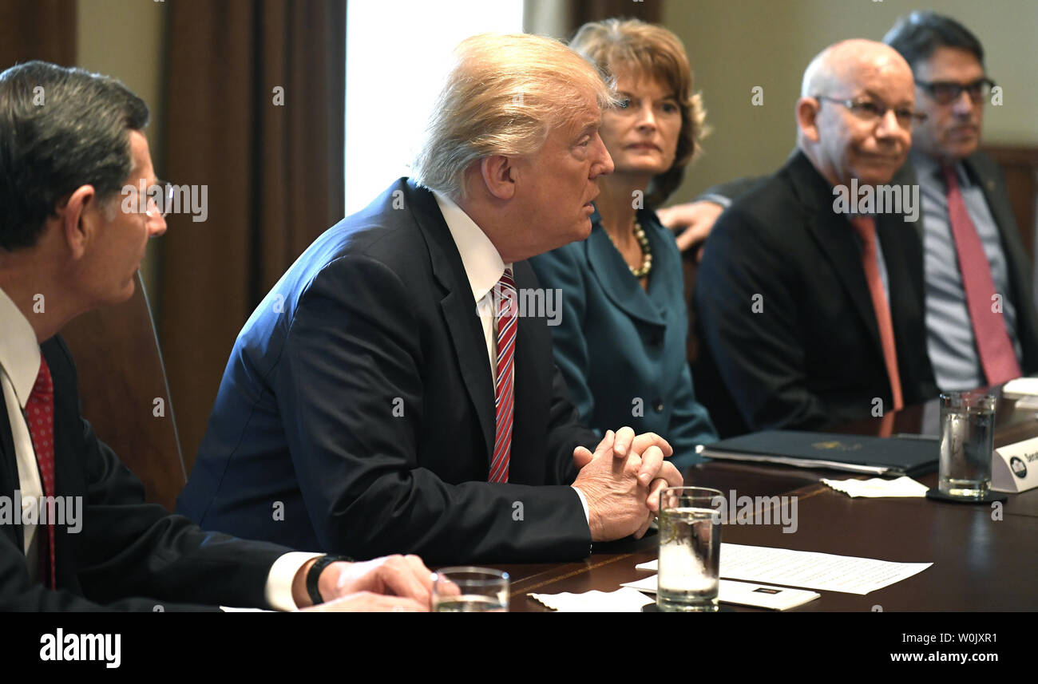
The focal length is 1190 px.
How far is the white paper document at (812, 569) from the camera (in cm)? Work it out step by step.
Edge pixels: (718, 556), (916, 574)
Real size ≈ 26.0 cm
Size in pixels = sqrt((916 - 718)^2 + (574 - 556)^2) = 199 px
Distance = focal length * real size / size in pixels = 1190 * 26.0 / 199 = 155.5 cm
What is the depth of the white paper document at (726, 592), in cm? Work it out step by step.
Edge pixels: (635, 581), (807, 603)
Real size ≈ 20.8 cm
Size in pixels = sqrt((807 - 635)^2 + (603 - 581)^2) = 173 px
Distance = focal length * real size / size in pixels = 1190 * 20.8 / 173 = 143.1 cm
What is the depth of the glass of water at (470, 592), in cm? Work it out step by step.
Edge pixels: (432, 589), (509, 589)
Real size ≈ 8.0 cm
Size in pixels = 509 - 432 = 77 px
Distance = focal length * real size / size in pixels = 1190 * 8.0 / 77 = 123.6 cm
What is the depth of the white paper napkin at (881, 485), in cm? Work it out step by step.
Edge pixels: (830, 487), (927, 486)
Real size ≈ 17.0 cm
Size in pixels = sqrt((927 - 830)^2 + (487 - 486)^2) = 97 px
Distance = focal length * real size / size in pixels = 1190 * 17.0 / 97 = 208.6 cm
